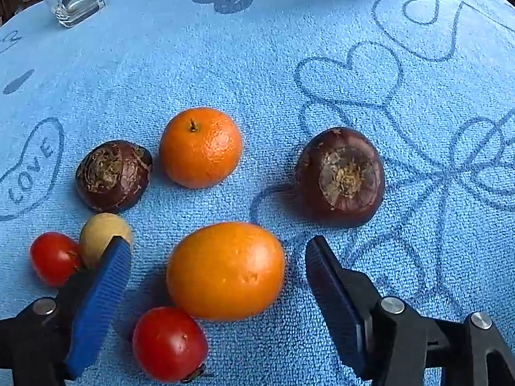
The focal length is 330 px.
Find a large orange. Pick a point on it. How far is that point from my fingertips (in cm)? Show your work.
Where the fingertips would meet: at (217, 248), depth ≈ 12.9 cm
Large orange: at (226, 269), depth ≈ 10.4 cm
Ahead = object depth − fingertip depth = 10.4 − 12.9 = -2.5 cm
Right of the fingertips ≈ 0.3 cm
Down from the fingertips ≈ 0.0 cm
Distance = √(ahead² + right² + down²) = √((-2.5)² + 0.3² + 0.0²) = 2.5 cm
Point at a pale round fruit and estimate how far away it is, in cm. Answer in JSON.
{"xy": [97, 233], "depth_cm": 13.2}
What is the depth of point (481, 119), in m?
0.15
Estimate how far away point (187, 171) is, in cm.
14.6
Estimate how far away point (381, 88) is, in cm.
17.6
